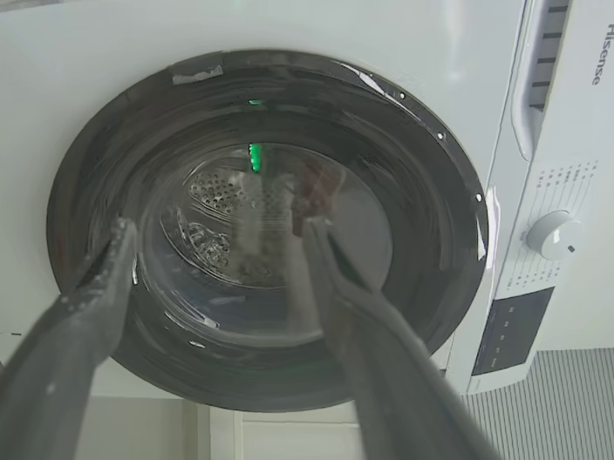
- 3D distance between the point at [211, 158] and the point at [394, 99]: 7.7in
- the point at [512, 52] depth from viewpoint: 16.6in
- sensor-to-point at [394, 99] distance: 16.0in
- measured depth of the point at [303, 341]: 24.0in
